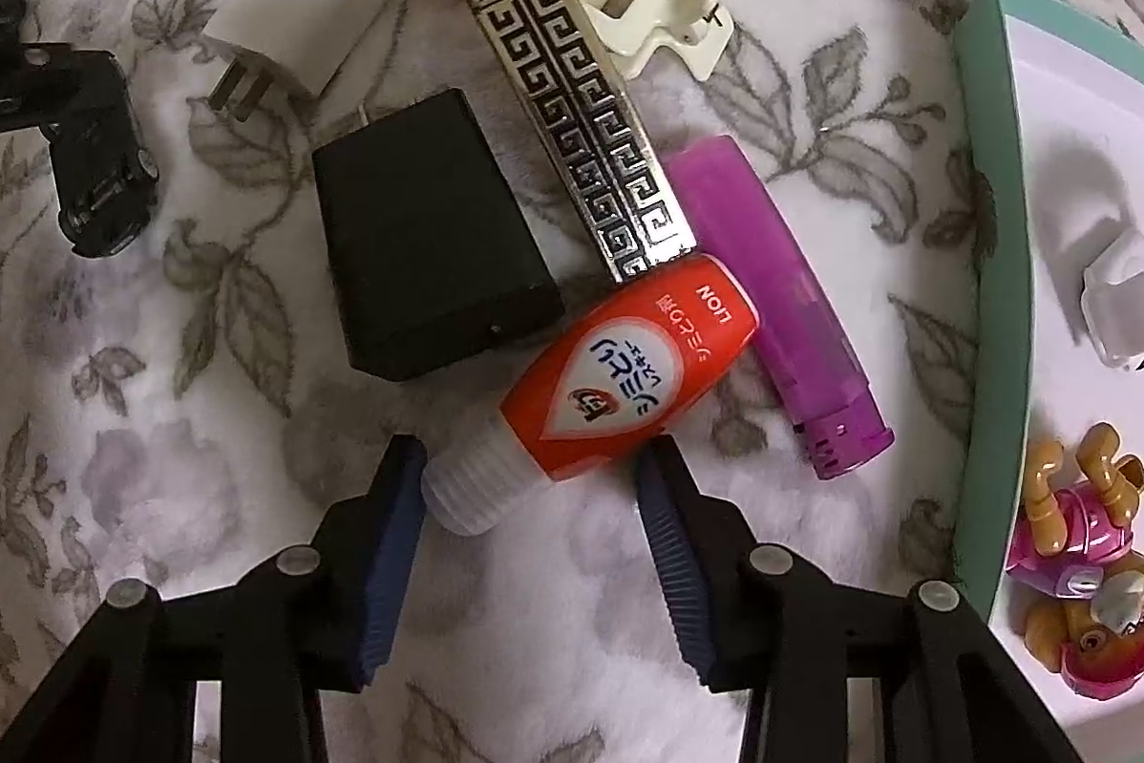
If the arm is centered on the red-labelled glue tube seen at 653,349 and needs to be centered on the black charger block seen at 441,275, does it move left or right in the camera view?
left
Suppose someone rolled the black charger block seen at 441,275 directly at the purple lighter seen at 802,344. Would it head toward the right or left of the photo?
right
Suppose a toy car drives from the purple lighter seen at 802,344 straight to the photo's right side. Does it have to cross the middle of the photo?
no
